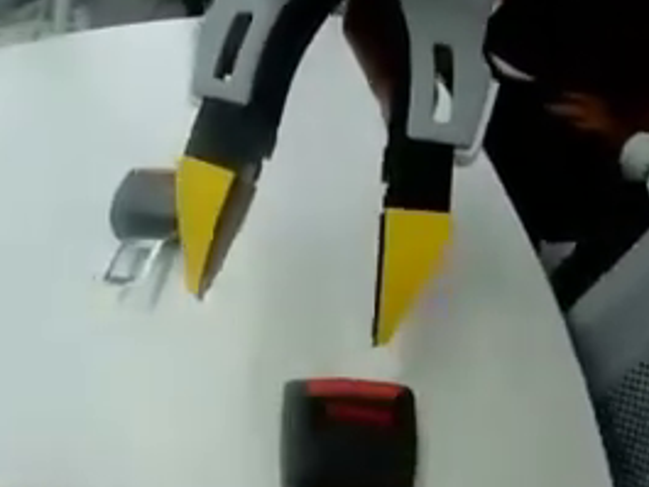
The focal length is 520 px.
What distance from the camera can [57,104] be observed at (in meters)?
0.420

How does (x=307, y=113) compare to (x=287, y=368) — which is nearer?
(x=287, y=368)

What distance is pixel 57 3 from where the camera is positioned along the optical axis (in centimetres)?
183.2

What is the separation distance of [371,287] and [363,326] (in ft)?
0.087

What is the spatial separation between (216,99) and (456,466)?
167 mm

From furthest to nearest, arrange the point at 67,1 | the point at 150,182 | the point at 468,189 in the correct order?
the point at 67,1 > the point at 468,189 > the point at 150,182

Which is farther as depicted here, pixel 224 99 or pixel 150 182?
pixel 150 182

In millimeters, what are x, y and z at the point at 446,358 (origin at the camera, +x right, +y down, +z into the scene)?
(59, 51, 235)

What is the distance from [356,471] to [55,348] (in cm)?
15.4

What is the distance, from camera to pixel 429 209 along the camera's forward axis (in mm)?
167

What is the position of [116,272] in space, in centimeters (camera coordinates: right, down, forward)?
(-10.9, 1.4, 25.8)

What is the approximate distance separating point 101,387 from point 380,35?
189mm

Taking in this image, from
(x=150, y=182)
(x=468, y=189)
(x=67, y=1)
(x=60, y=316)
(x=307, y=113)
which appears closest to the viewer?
(x=60, y=316)

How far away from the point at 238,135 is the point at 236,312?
0.100 metres

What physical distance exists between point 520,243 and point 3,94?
0.492 meters

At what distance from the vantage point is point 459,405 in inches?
8.53

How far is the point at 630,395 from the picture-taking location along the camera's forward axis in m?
0.225

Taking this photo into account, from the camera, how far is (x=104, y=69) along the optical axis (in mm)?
478

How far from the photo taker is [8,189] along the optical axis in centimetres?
31.6

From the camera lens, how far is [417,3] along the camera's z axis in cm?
16.2

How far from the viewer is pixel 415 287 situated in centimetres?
16.8

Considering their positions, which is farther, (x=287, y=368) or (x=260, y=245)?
(x=260, y=245)

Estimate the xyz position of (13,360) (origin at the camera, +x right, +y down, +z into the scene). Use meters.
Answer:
(-0.148, 0.053, 0.211)
